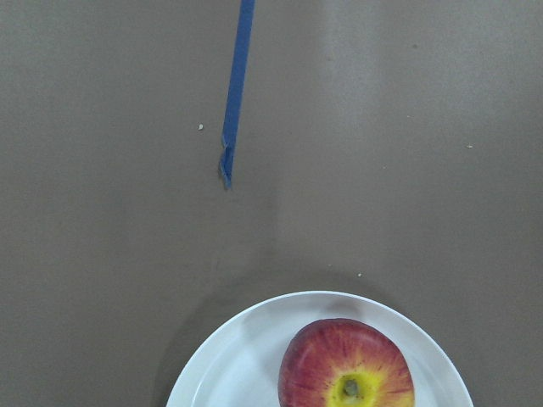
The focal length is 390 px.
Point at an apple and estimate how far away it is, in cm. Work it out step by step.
Pixel: (340, 362)
Opposite edges: (282, 362), (405, 362)
Size in the image = 405 - 282 = 123 px
Real size ≈ 6.1 cm
Distance = focal length × real size / size in the image = 390 × 6.1 / 123 = 19.3 cm
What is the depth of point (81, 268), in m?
0.257
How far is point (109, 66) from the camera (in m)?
0.274
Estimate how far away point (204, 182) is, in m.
0.264
